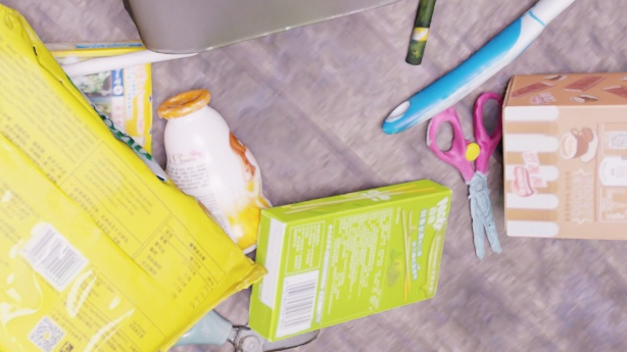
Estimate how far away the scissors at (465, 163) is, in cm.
67.9
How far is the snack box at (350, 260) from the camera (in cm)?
63.7
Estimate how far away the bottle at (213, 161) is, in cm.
60.9
